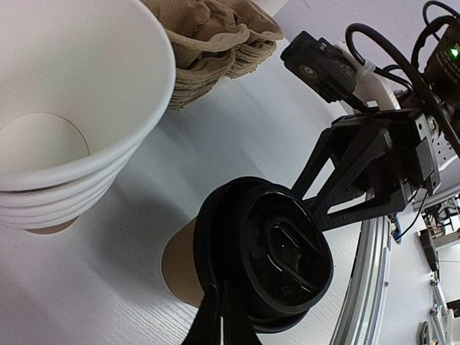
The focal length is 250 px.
How far left/right, up/down and in/out from the fingertips is the black lid? Tell me briefly.
The fingertips need to go 1.6 cm to the right, 0.9 cm up and 2.5 cm forward.
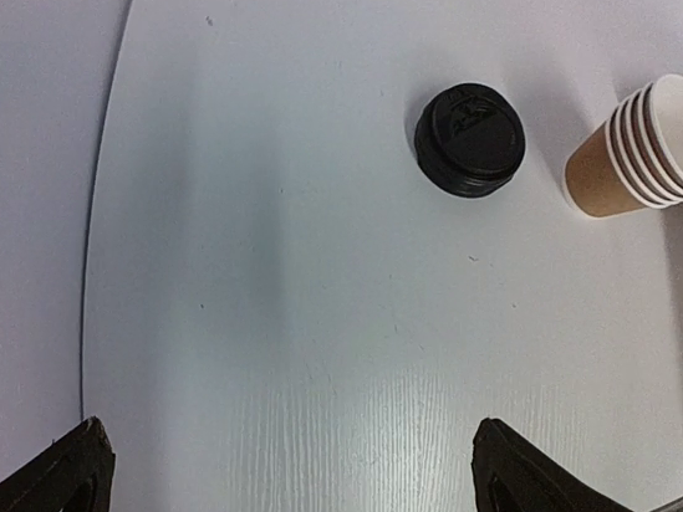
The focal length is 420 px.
How far left/right, up/down and in/out from the fingertips is the black lid? Tell me briefly.
The fingertips need to go 13.3 cm to the right, 2.8 cm up and 24.3 cm forward.
